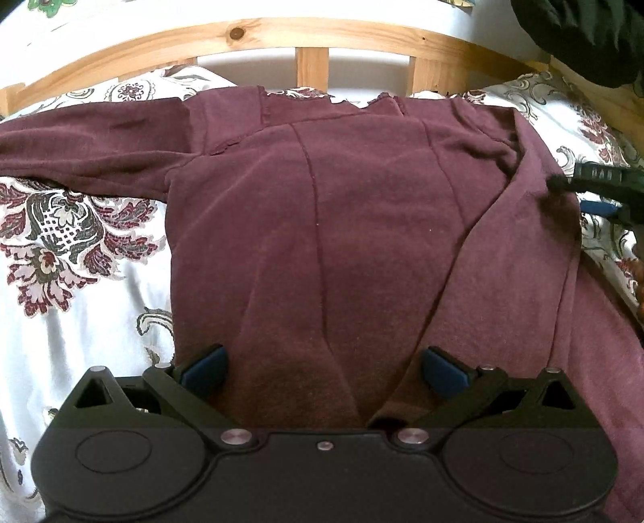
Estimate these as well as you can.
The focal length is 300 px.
the patterned bedspread at (72, 273) distance from lens (centimeters)	14.7
the wooden slatted headboard at (309, 36) depth (centimeters)	32.2
point (167, 149) depth value (centimeters)	23.3
distance between point (358, 377) and the wooden slatted headboard at (309, 36) (centimeters)	42.9
direct distance point (407, 360)–the patterned bedspread at (72, 273) (centimeters)	21.5
farther target (point (94, 317), point (379, 21))	point (379, 21)
